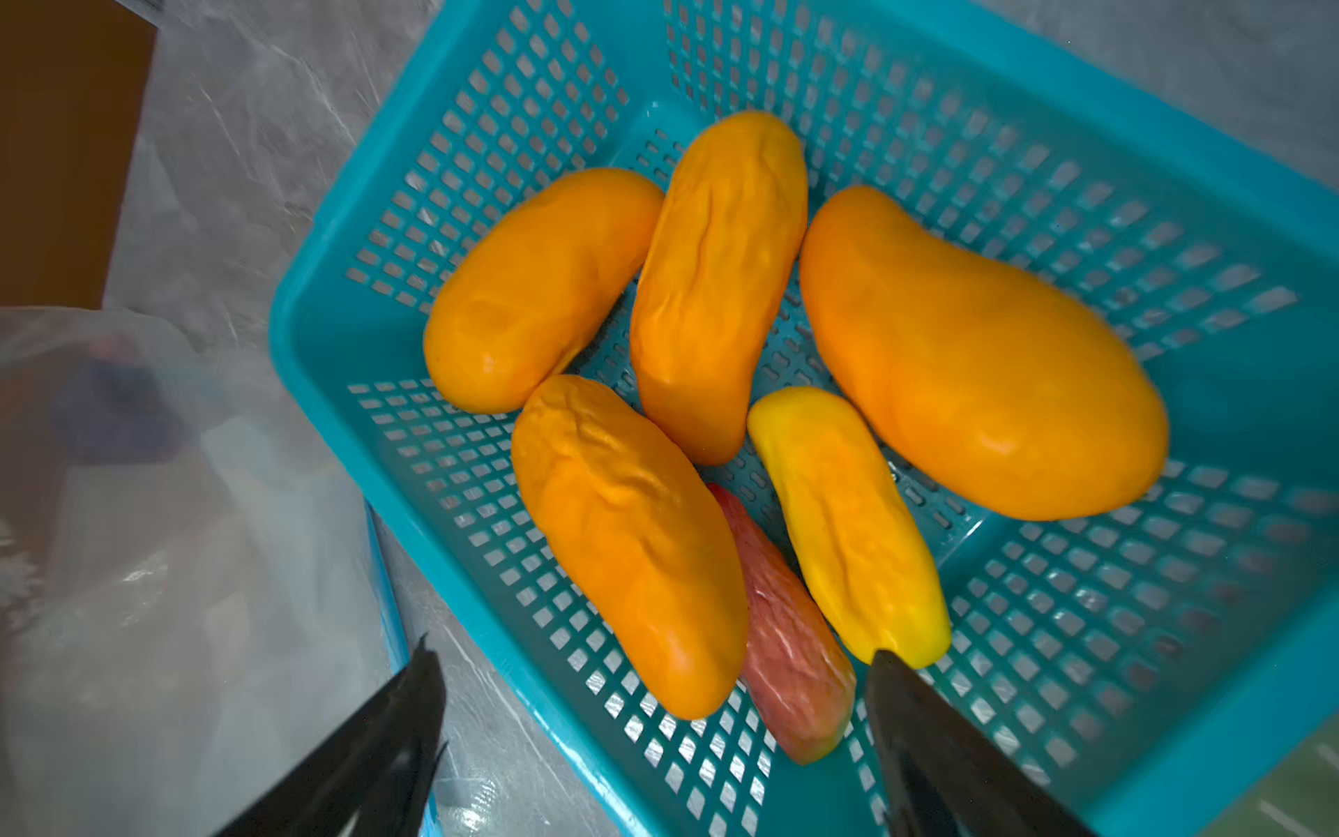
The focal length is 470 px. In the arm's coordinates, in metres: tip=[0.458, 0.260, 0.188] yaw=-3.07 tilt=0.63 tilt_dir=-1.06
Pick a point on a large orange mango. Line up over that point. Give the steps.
Large orange mango: at (987, 376)
Spot straight below the gripper: (717, 587)
Gap right in the picture ≈ 0.092 m
Gap up in the picture ≈ 0.070 m
Picture right, in the arm's axes = (cos(yaw), sin(yaw)) = (cos(-3.07), sin(-3.07)) = (-0.997, -0.072)
Picture up, in the arm's axes = (-sin(yaw), cos(yaw)) = (0.072, -0.997)
Move = gap right * picture right + gap up * picture up = 0.092 * (-0.997, -0.072) + 0.070 * (0.072, -0.997) = (-0.087, -0.076) m
Goal = tip + move = (0.458, 0.260) + (-0.087, -0.076) = (0.371, 0.184) m
Distance to move = sqrt((-0.087)^2 + (-0.076)^2) = 0.116 m
Lined up before moving (within 0.02 m)? 0.116 >= 0.02, so no
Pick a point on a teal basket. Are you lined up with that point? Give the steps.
Teal basket: at (1141, 667)
Spot straight below the gripper: (717, 587)
Gap right in the picture ≈ 0.122 m
Gap up in the picture ≈ -0.015 m
Picture right, in the arm's axes = (cos(yaw), sin(yaw)) = (cos(-3.07), sin(-3.07)) = (-0.997, -0.072)
Picture up, in the arm's axes = (-sin(yaw), cos(yaw)) = (0.072, -0.997)
Move = gap right * picture right + gap up * picture up = 0.122 * (-0.997, -0.072) + (-0.015) * (0.072, -0.997) = (-0.123, 0.006) m
Goal = tip + move = (0.458, 0.260) + (-0.123, 0.006) = (0.335, 0.266) m
Distance to move = sqrt((-0.123)^2 + 0.006^2) = 0.123 m
Lined up (within 0.02 m)? 0.123 >= 0.02, so no
